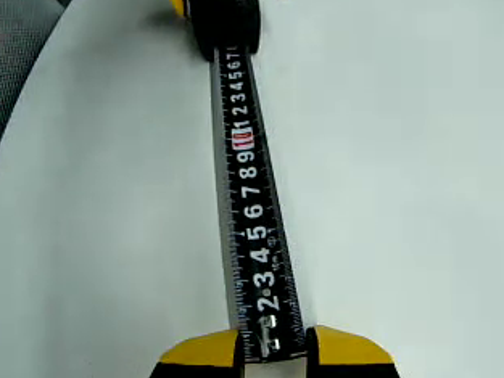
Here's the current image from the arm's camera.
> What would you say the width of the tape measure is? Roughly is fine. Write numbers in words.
Two centimetres.
